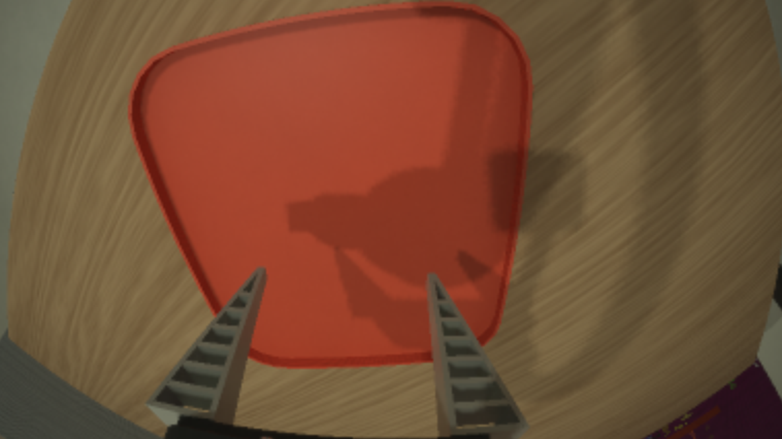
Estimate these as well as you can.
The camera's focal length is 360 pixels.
Q: Should the TCP slide left or right to align with the spot at pixel (471, 299)? Use a full sentence.
A: The spot at pixel (471, 299) is positioned to the gripper's right.
Q: Should the TCP slide left or right to align with the spot at pixel (225, 227)? Use a full sentence.
A: The spot at pixel (225, 227) is positioned to the gripper's left.
Q: Work out how far the tray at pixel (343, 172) is from the camera's viewpoint. Use a full sentence.
A: Along the camera's viewing axis, the tray is 200 millimeters out.
Q: What's the depth to the spot at pixel (225, 227)? Use a full sentence.
A: In camera coordinates, the spot at pixel (225, 227) has a depth of 223 millimeters.
Q: How far off is the spot at pixel (471, 299) from whoever took this picture? Use a full sentence.
A: Seen from the camera, the spot at pixel (471, 299) lies at a depth of 256 millimeters.
Q: How far is the tray displaced sideways from the gripper fingers? Use a full sentence.
A: The left/right displacement of the tray relative to the tool tip is 5 millimeters left.
